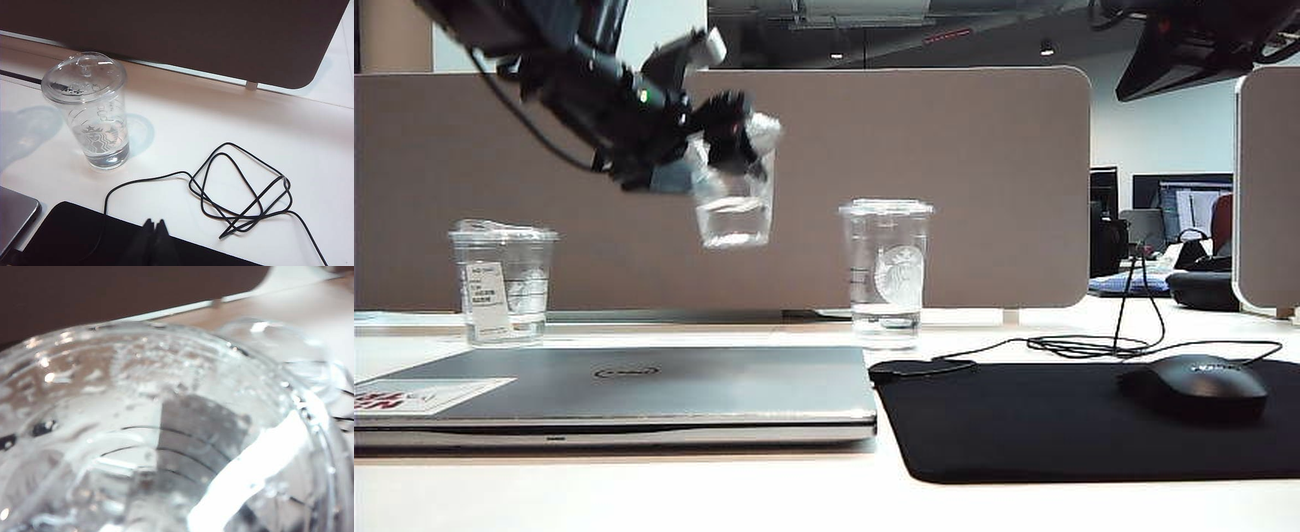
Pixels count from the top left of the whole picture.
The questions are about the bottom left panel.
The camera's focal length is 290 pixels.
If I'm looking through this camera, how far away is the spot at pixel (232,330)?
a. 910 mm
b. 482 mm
b

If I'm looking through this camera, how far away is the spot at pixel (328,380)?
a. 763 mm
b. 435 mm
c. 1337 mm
b

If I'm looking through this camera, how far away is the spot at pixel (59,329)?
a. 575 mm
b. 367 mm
b

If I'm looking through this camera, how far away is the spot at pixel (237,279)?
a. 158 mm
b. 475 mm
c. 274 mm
b

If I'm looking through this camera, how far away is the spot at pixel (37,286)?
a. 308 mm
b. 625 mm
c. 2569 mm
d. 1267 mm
a

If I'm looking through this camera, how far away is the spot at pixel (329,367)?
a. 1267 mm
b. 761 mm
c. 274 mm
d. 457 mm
d

